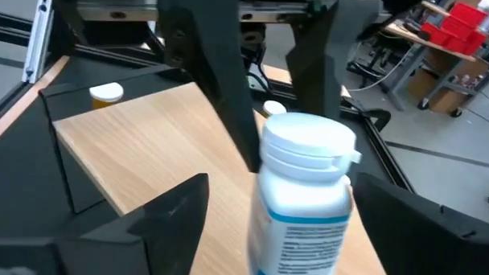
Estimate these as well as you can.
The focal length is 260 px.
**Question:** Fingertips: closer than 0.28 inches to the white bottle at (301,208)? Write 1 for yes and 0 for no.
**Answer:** 0

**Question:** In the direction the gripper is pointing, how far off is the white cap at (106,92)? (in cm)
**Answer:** approximately 29.1 centimetres

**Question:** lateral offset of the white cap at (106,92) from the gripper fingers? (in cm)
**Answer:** left 23.4 centimetres

